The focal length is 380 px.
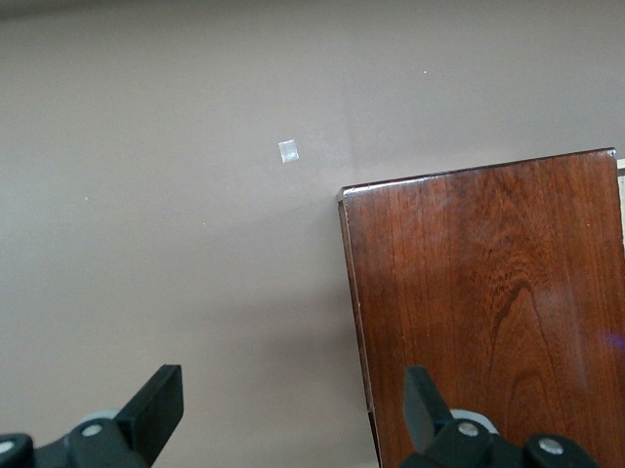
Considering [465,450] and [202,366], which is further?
[202,366]

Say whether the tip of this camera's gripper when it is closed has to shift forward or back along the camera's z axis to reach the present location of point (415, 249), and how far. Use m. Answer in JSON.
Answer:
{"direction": "forward", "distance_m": 0.184}

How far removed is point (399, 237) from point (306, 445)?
1.315 ft

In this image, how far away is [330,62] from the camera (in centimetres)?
53.5

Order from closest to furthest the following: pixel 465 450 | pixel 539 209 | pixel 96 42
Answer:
pixel 465 450 < pixel 539 209 < pixel 96 42

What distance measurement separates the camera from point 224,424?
0.573m

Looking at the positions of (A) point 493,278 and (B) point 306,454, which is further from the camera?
(B) point 306,454

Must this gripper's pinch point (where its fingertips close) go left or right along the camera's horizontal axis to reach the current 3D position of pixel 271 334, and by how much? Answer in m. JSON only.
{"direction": "left", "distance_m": 0.055}

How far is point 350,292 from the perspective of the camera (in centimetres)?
55.7

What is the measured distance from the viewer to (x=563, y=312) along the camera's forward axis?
1.155 ft

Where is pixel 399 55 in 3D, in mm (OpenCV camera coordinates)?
(119, -260, 533)

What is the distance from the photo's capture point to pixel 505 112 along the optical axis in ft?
1.763

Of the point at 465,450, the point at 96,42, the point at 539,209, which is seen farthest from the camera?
the point at 96,42

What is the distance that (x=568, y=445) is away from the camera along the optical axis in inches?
3.75

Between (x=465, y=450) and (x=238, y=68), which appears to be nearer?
(x=465, y=450)

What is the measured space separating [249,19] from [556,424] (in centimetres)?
61.1

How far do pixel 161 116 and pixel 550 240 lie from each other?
0.512 metres

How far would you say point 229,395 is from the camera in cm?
57.1

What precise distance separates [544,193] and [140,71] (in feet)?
1.766

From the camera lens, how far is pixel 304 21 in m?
0.531

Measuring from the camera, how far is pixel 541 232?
0.347m

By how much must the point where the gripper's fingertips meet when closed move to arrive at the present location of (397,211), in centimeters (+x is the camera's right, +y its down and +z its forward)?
(8.6, -8.7, 18.2)

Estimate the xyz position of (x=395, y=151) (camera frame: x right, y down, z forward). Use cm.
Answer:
(11.6, -12.5, 54.3)

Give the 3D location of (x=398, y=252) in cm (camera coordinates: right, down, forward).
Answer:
(7.7, 1.3, 34.8)

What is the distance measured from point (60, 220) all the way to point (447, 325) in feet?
1.811

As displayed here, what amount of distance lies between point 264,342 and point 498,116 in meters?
0.474

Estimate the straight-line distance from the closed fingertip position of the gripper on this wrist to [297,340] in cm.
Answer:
41.0
